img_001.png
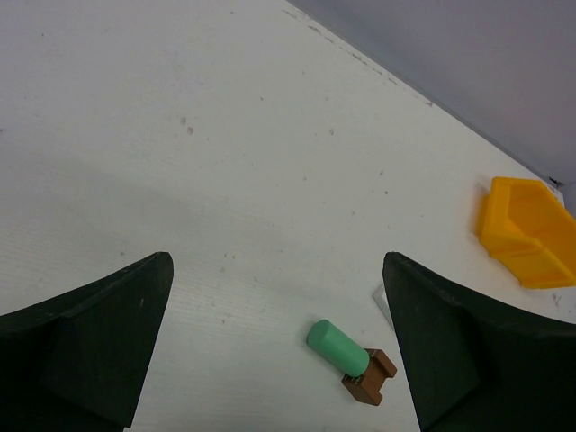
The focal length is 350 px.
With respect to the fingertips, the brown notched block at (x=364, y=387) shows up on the right side of the frame.
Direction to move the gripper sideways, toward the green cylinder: right.
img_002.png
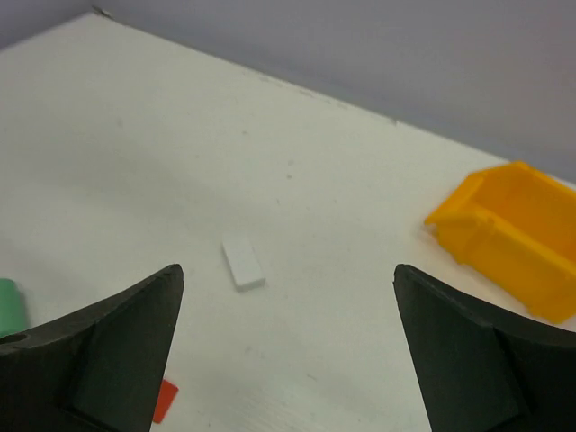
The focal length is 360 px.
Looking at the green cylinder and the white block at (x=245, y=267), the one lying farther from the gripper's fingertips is the green cylinder.
